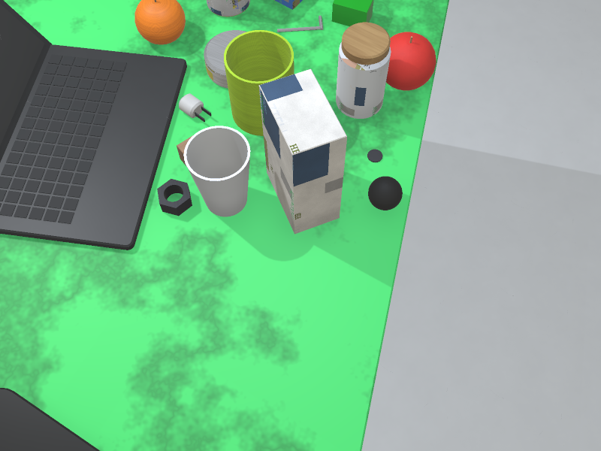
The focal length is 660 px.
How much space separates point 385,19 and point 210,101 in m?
0.298

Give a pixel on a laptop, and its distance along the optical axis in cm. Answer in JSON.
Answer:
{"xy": [79, 136], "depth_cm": 88.1}

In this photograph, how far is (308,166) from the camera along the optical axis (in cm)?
70.1

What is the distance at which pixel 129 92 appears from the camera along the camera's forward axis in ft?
3.008

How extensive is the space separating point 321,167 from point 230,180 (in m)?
0.108

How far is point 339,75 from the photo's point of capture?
33.77 inches

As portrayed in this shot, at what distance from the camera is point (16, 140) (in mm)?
878

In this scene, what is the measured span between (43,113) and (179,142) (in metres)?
0.192

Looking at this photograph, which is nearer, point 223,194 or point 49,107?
point 223,194

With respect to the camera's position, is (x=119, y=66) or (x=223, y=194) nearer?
(x=223, y=194)

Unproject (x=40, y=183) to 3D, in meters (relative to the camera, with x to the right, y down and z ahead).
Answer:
(-0.333, -0.053, 0.847)

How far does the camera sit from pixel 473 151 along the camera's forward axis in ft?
5.381

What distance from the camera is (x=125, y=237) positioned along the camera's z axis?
2.659 feet

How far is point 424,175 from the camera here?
1607mm

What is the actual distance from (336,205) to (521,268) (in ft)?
2.729

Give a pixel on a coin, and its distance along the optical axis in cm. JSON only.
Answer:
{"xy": [375, 155], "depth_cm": 87.7}

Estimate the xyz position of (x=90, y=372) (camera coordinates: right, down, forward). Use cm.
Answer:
(-23.6, 16.5, 74.3)

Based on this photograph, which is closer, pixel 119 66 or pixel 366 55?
pixel 366 55

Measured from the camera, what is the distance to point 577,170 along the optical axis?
161.2cm
